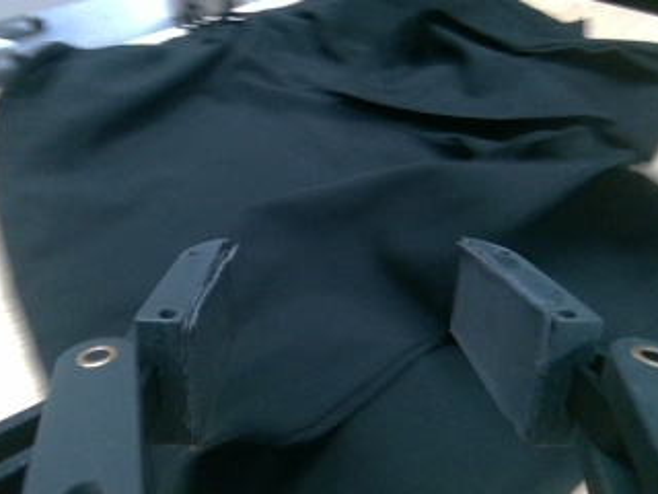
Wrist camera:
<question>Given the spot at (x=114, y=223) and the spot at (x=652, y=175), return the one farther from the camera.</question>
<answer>The spot at (x=652, y=175), by depth.</answer>
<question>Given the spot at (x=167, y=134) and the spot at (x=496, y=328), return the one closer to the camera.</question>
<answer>The closer one is the spot at (x=496, y=328).</answer>
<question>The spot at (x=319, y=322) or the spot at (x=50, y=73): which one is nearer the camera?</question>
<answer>The spot at (x=319, y=322), I think.</answer>
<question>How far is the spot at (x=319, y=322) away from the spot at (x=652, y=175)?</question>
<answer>Somewhere around 244 mm.</answer>
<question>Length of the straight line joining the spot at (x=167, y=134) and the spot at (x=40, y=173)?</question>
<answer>Around 85 mm.</answer>
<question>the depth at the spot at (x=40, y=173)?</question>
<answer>About 262 mm.</answer>
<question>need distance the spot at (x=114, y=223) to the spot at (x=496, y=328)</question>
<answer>223 mm or so.</answer>
